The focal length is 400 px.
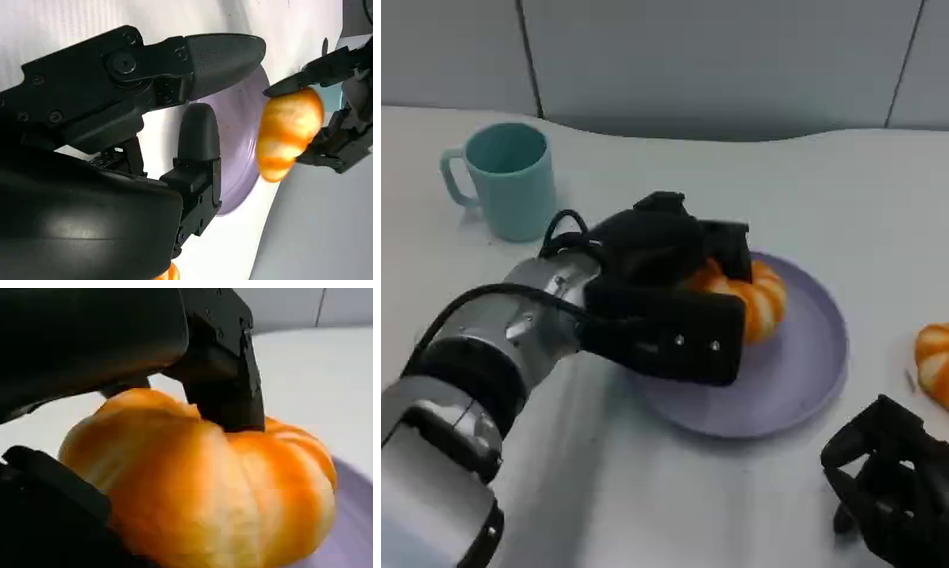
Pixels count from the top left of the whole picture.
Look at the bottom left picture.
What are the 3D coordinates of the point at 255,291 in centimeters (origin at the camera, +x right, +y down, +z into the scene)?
(6.8, -13.4, 40.1)

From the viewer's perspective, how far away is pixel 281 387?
340 millimetres

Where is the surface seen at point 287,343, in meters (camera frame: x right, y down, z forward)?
(0.101, -0.084, 0.402)

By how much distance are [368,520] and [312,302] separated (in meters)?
0.268

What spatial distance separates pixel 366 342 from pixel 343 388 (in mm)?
95

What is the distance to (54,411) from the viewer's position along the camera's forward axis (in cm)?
32.5

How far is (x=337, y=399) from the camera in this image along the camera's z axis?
0.323 meters

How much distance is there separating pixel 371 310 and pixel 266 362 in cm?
14.0

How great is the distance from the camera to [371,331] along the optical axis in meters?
0.419

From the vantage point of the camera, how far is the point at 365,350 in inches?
15.29

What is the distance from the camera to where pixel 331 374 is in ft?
1.164

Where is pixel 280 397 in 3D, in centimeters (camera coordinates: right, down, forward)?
(7.7, -2.5, 32.9)

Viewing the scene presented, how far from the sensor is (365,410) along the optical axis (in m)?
0.310

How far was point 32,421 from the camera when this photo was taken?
314 mm

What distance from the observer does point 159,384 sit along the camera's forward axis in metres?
0.354

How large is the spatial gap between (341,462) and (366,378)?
0.149 m
